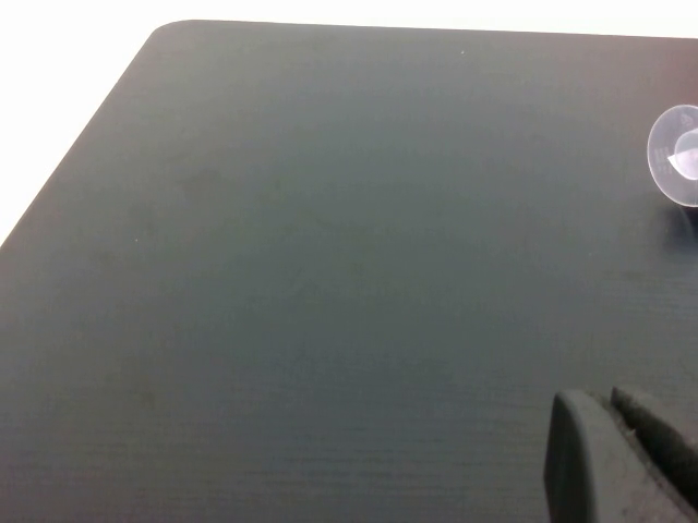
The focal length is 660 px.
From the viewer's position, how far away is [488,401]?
0.889 ft

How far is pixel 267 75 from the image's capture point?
19.60 inches

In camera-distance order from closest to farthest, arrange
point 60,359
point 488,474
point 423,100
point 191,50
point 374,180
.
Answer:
point 488,474 → point 60,359 → point 374,180 → point 423,100 → point 191,50

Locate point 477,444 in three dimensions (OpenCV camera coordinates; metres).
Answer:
(0.051, 0.067, 0.256)

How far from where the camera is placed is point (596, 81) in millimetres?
498

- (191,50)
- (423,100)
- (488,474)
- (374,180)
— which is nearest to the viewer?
(488,474)

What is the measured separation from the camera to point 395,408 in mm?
268

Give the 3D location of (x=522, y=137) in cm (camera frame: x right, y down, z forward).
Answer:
(11.7, -8.7, 43.3)

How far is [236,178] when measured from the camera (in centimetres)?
39.3

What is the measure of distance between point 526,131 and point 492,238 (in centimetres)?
12.3

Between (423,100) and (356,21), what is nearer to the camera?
(423,100)

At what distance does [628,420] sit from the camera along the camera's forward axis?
99 millimetres

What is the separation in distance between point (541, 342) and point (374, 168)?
6.28 inches

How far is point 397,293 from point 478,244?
0.194 feet

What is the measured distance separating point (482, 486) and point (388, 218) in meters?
0.17

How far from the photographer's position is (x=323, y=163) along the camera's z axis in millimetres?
406

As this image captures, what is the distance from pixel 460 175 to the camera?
0.40 m

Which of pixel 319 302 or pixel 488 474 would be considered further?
pixel 319 302

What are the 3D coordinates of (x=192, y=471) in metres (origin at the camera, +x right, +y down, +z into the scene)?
(-0.056, 0.074, 0.245)

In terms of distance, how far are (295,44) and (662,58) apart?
29.5 cm

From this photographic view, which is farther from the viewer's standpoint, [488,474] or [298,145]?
[298,145]

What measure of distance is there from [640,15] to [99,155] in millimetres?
463

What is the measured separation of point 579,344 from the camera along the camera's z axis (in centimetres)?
29.6
